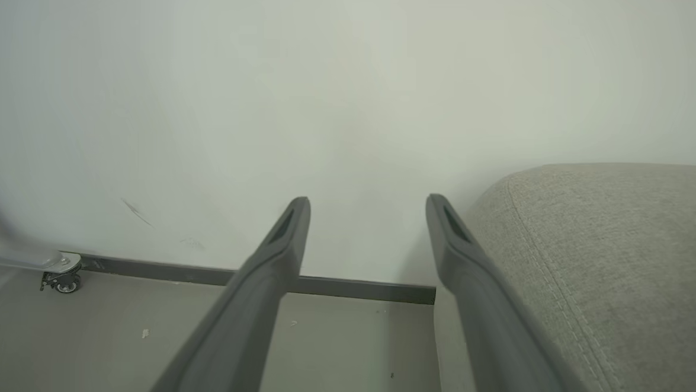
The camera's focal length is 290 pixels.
Prompt: whats closer to the camera the point at (x=97, y=222) or the point at (x=220, y=38)
A. the point at (x=220, y=38)
B. the point at (x=97, y=222)
Response: A

Prompt: The pale wall near (x=329, y=71) is how far from the camera?
A. 16.1cm
B. 32.8cm
Response: B

Prompt: Is distance camera to the point at (x=578, y=12) smaller than 10cm?
A. No
B. Yes
Response: A

